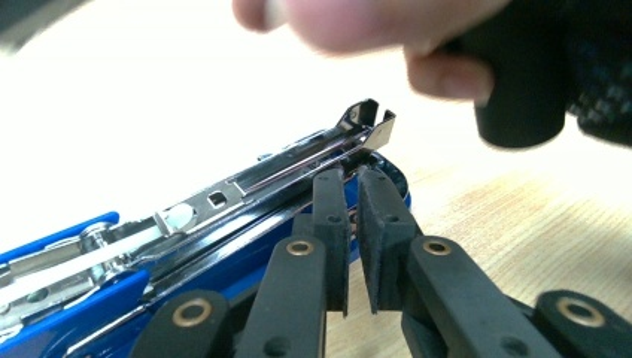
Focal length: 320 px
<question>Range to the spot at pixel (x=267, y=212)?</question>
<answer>Its depth is about 91 millimetres.</answer>
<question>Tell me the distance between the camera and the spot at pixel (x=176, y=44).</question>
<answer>I'd say 246 millimetres.</answer>
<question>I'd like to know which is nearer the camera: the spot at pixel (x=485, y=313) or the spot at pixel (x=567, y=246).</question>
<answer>It's the spot at pixel (x=485, y=313).</answer>
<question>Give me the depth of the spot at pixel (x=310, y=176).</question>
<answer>That's 98 millimetres.</answer>
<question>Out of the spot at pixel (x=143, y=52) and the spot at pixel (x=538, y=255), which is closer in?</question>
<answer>That would be the spot at pixel (x=538, y=255).</answer>
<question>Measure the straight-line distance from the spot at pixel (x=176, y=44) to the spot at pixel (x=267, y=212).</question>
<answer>Just about 213 millimetres.</answer>
